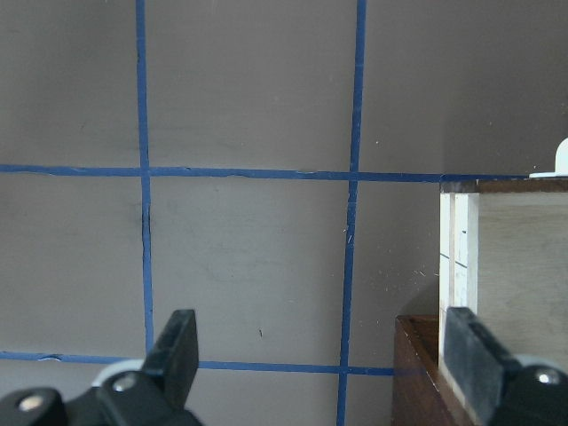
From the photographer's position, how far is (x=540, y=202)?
35.1 cm

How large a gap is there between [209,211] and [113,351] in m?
0.21

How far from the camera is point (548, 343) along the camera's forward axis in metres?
0.36

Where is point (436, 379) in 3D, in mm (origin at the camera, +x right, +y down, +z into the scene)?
(126, 145, 359)

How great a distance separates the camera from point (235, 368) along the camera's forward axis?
50.8 cm

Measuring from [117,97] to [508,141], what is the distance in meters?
0.44

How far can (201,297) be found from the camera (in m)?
0.49

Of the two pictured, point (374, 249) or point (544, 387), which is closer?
point (544, 387)

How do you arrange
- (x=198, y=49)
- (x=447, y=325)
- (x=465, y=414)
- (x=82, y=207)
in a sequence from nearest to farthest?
(x=447, y=325) < (x=465, y=414) < (x=198, y=49) < (x=82, y=207)

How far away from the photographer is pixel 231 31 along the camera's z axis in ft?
1.47

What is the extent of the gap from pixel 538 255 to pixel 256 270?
287 millimetres

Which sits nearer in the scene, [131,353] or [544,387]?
[544,387]

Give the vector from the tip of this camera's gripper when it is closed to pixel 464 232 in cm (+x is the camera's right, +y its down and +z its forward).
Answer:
(12.0, -2.3, 15.5)

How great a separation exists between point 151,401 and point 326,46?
426 mm

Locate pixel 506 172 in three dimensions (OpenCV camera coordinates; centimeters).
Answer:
(24.0, -4.4, 46.2)

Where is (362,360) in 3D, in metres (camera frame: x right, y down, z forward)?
(0.086, 0.180, 0.501)

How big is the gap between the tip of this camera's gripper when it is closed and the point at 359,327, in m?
0.36

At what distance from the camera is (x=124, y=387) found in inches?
3.77

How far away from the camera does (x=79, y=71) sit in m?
0.46

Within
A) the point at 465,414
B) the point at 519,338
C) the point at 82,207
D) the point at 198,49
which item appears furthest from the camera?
the point at 82,207

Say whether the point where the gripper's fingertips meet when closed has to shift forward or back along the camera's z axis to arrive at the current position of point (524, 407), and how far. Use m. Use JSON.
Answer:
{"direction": "back", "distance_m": 0.079}

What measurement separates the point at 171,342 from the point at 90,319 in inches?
17.61

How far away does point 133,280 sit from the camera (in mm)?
494

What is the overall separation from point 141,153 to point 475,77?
378 mm

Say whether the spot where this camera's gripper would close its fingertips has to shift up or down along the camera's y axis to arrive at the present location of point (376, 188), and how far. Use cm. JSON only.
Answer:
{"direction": "up", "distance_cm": 6.5}

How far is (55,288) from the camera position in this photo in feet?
1.64

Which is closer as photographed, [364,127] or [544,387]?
[544,387]
